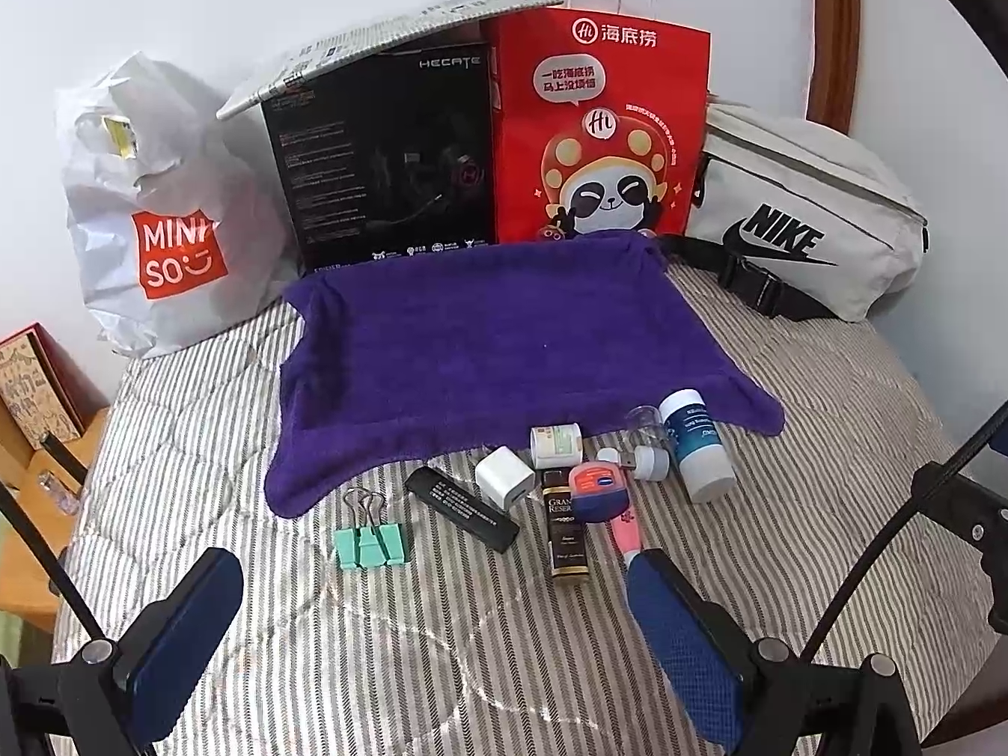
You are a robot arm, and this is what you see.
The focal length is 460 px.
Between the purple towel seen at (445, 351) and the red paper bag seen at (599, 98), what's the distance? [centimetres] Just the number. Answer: 29.5
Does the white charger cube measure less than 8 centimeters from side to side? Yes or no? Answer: yes
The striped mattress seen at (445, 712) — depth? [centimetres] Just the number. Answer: 21.4
